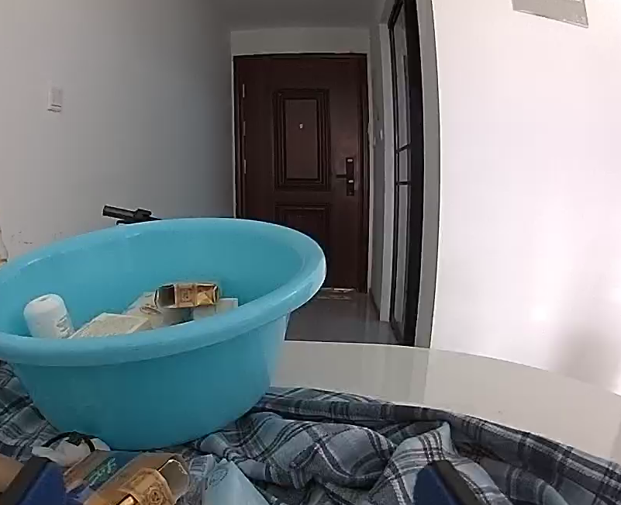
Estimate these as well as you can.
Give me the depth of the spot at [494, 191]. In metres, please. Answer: 1.575 m
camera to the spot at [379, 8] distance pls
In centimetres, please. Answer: 312.7 cm
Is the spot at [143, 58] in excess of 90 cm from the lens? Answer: yep
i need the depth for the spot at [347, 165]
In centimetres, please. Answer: 421.3 cm
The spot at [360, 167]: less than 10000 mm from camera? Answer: yep
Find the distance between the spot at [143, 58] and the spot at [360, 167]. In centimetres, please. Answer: 244.6 cm
